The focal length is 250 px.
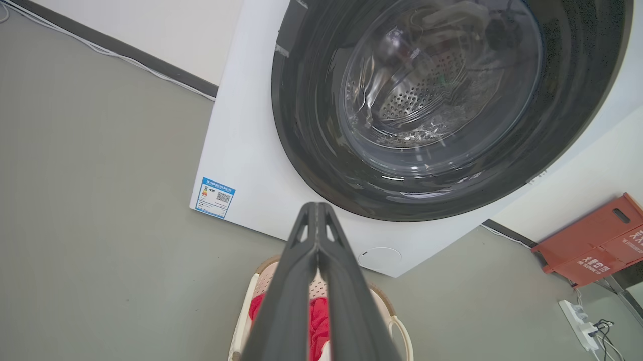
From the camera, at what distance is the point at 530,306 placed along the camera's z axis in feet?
3.519

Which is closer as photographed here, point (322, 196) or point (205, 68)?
point (322, 196)

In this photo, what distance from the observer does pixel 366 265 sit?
2.225 feet

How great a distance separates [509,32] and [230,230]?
637 millimetres

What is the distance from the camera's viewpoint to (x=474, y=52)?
0.368 m

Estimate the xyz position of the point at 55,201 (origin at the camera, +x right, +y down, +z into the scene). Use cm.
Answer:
(-50.3, 2.3, 44.7)

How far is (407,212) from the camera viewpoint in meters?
0.515

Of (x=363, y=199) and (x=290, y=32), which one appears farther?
(x=363, y=199)

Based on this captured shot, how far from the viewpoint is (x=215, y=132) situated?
1.396 feet

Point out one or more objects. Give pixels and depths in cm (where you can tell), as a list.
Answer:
- power strip (575, 316): 118.1 cm
- orange-red crate (592, 241): 129.1 cm
- basket (387, 306)

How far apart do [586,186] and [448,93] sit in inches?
55.13

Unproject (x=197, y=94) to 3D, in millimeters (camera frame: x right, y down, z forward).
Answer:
(-444, -349, 885)

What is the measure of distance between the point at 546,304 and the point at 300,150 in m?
1.527

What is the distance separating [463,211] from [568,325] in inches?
50.72

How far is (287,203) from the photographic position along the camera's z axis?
53.9 centimetres

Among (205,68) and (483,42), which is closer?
(483,42)

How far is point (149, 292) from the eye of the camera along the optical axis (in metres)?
0.434

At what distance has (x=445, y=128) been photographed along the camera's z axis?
0.462 m
